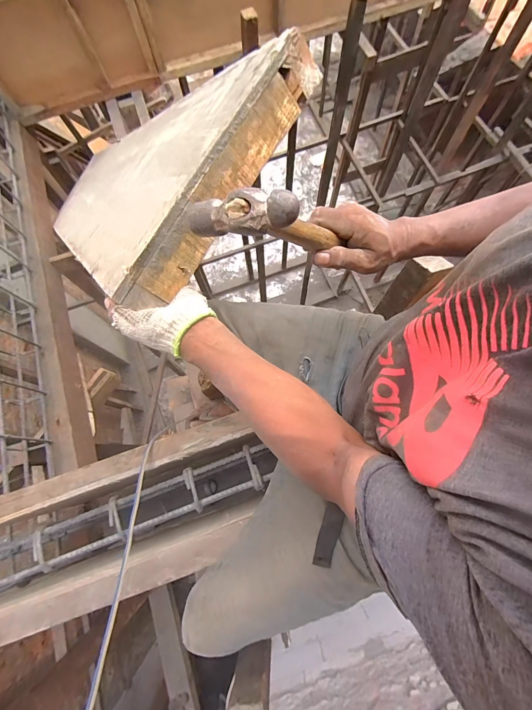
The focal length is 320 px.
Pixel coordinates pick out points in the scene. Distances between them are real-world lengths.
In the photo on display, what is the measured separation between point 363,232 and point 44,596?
2.407ft

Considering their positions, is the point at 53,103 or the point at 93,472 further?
the point at 53,103

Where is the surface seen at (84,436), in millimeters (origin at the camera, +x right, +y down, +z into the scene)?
(-605, 271, 1049)

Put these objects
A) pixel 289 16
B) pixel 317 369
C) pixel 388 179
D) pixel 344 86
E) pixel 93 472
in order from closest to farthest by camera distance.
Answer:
pixel 317 369
pixel 93 472
pixel 289 16
pixel 344 86
pixel 388 179

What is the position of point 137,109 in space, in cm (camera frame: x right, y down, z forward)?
(-56.9, -108.3, 139.1)

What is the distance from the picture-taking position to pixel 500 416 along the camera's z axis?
6.97 inches

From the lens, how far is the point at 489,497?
0.158 meters

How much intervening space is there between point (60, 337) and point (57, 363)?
12.2 centimetres

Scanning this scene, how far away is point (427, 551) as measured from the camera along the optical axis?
0.192 meters

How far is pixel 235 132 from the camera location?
15.48 inches

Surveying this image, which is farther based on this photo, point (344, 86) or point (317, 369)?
point (344, 86)

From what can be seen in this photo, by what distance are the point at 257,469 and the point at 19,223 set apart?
1315mm

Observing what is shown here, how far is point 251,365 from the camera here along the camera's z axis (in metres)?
0.367

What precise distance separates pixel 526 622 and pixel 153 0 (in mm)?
1907

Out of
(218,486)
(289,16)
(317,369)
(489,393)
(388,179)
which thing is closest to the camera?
(489,393)

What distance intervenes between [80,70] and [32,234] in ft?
2.430

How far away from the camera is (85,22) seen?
3.911 feet

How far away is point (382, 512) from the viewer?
228mm

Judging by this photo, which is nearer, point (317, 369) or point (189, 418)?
point (317, 369)

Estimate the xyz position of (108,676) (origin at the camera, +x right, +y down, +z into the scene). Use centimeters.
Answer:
(-93.2, 190.9, 187.1)

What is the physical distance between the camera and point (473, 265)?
0.825 ft

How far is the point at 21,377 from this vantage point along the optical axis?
3.249ft

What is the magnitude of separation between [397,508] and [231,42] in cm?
196.2
